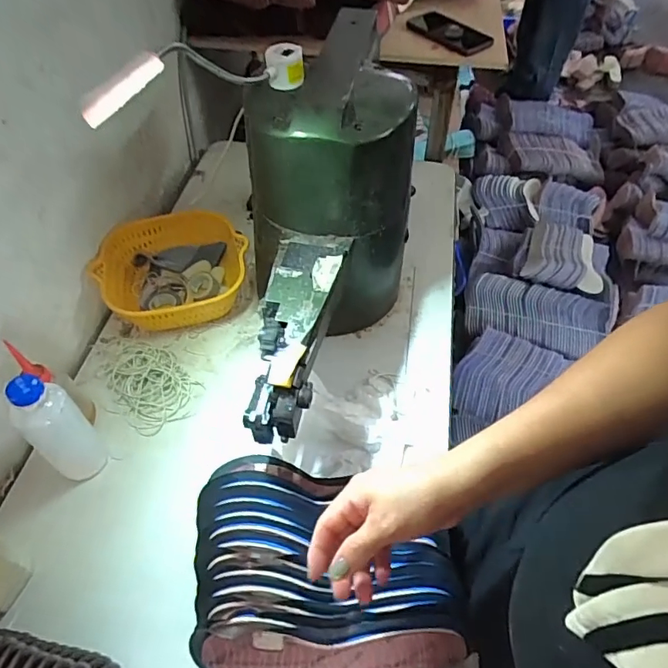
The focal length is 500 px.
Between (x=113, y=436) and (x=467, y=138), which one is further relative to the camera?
(x=467, y=138)

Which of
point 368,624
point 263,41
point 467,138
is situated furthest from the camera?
point 467,138

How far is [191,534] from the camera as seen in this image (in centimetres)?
58.3

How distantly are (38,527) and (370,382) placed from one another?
0.44 meters

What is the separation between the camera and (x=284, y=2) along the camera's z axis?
86.0 cm

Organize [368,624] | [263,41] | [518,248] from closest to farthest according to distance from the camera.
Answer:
[368,624]
[263,41]
[518,248]

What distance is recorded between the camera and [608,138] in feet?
6.85

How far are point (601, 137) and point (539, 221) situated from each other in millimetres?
814

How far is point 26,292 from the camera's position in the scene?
1.958 ft

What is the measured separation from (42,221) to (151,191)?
320 mm

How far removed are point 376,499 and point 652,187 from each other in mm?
1764

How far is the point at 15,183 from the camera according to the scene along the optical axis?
564 mm

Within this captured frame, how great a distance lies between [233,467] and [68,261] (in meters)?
0.35

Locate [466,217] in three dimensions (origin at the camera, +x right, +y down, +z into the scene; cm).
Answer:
(46.1, -40.7, 173.2)

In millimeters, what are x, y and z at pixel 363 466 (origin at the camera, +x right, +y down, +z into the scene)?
(37, 166, 625)

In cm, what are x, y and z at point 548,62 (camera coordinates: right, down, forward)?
(93.8, -118.7, 216.9)

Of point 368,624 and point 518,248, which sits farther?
point 518,248

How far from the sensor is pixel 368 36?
72.0 cm

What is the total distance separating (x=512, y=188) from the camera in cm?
175.6

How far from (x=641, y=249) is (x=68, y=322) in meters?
1.63

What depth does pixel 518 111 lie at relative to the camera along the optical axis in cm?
209.8

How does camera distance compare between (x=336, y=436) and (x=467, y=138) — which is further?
(x=467, y=138)

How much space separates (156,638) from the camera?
1.669 ft
